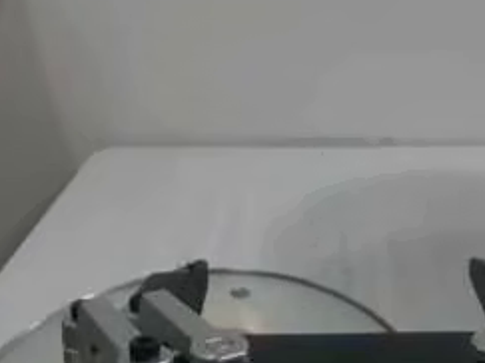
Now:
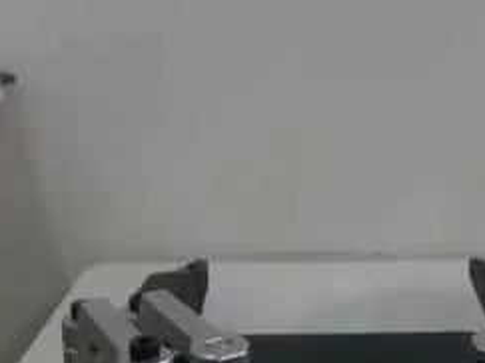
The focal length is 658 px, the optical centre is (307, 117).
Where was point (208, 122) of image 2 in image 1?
[213, 4]
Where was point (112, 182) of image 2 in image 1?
[117, 66]
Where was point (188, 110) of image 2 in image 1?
out of view
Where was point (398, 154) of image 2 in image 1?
[407, 38]
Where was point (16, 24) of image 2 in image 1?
out of view
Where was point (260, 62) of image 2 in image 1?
out of view
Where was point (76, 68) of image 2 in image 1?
out of view
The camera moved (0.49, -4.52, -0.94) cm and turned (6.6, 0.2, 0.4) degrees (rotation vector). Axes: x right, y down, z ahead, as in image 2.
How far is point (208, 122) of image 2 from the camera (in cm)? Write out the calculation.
Same point in image 1: (213, 4)
Lens distortion: small
With the camera's turn undone = (213, 4) rotated by (-6.6, -0.2, -0.4) degrees = (211, 81)
Parallax in y = 81 - 122 = -41 px
Pixels from centre = 81 - 117 = -36 px
Depth = (focal length * move down - pixels from centre * move ahead) / parallax = (658 * (-4.52) - (-36) * (-0.94)) / (-41) = (-2974.16 - 33.84) / (-41) = -3008 / (-41) = 73.4 cm
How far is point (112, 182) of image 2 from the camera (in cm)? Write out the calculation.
Same point in image 1: (117, 66)
Lens distortion: small
With the camera's turn undone = (117, 66) rotated by (-6.6, -0.2, -0.4) degrees = (115, 143)
Parallax in y = 143 - 182 = -39 px
Pixels from centre = 143 - 117 = 26 px
Depth = (focal length * move down - pixels from centre * move ahead) / parallax = (658 * (-4.52) - 26 * (-0.94)) / (-39) = (-2974.16 - (-24.44)) / (-39) = -2949.72 / (-39) = 75.6 cm
